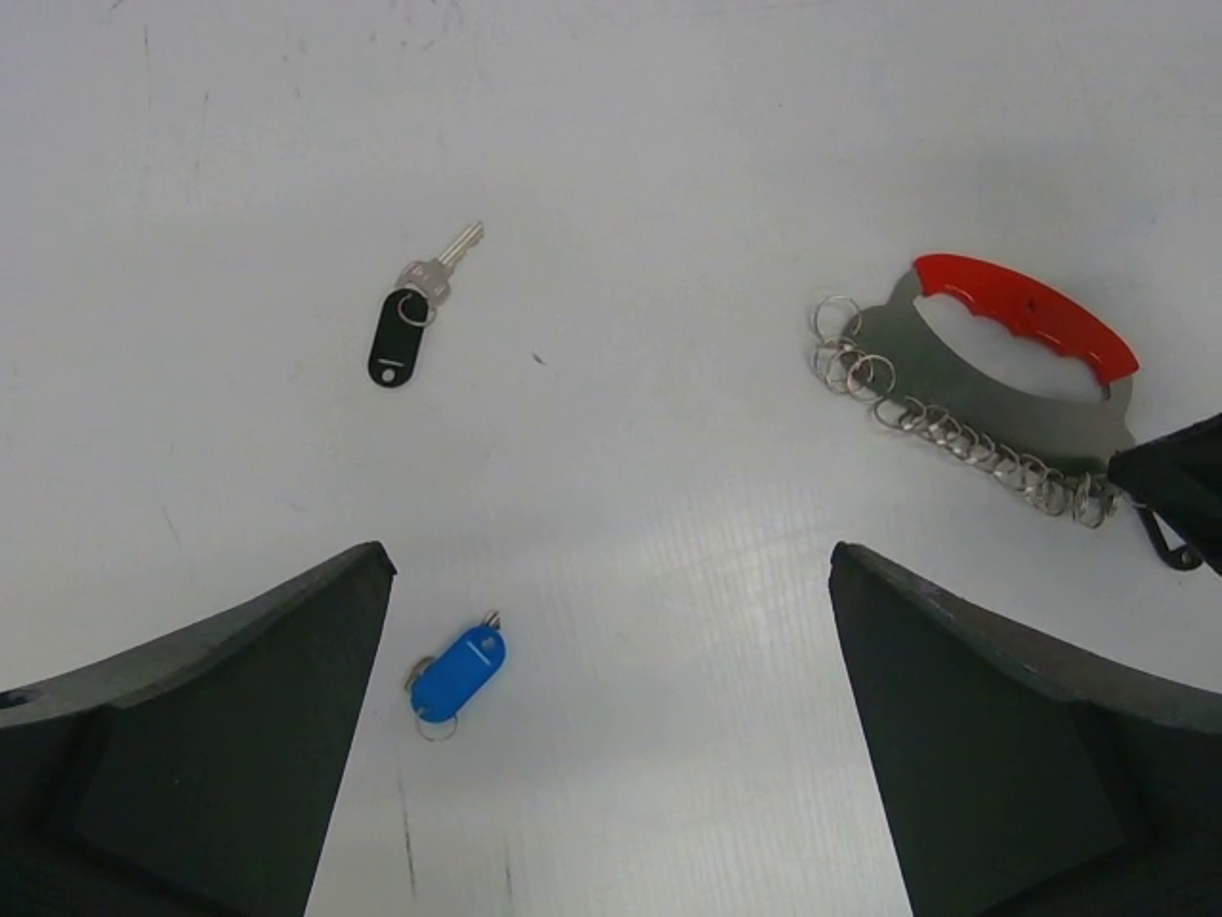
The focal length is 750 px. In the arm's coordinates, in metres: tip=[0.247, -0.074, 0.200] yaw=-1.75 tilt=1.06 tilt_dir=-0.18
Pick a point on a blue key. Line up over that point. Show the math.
Blue key: pixel (451, 679)
Spot straight below the gripper: (606, 581)
Gap right in the picture: about -0.065 m
Gap up in the picture: about -0.042 m
Picture right, in the arm's axes = (cos(yaw), sin(yaw)) = (cos(-1.75), sin(-1.75)) = (-0.178, -0.984)
Picture up, in the arm's axes = (-sin(yaw), cos(yaw)) = (0.984, -0.178)
Move = gap right * picture right + gap up * picture up = -0.065 * (-0.178, -0.984) + (-0.042) * (0.984, -0.178) = (-0.030, 0.071) m
New position = tip + move = (0.247, -0.074) + (-0.030, 0.071) = (0.217, -0.003) m
Length of the move = sqrt((-0.030)^2 + 0.071^2) = 0.077 m
Lined up before moving (within 0.02 m)? 0.077 >= 0.02, so no
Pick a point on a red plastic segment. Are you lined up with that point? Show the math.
Red plastic segment: pixel (999, 295)
Spot straight below the gripper: (606, 581)
Gap right in the picture: about 0.191 m
Gap up in the picture: about 0.137 m
Picture right, in the arm's axes = (cos(yaw), sin(yaw)) = (cos(-1.75), sin(-1.75)) = (-0.178, -0.984)
Picture up, in the arm's axes = (-sin(yaw), cos(yaw)) = (0.984, -0.178)
Move = gap right * picture right + gap up * picture up = 0.191 * (-0.178, -0.984) + 0.137 * (0.984, -0.178) = (0.101, -0.212) m
New position = tip + move = (0.247, -0.074) + (0.101, -0.212) = (0.348, -0.286) m
Length of the move = sqrt(0.101^2 + (-0.212)^2) = 0.235 m
Lined up (within 0.02 m)? 0.235 >= 0.02, so no
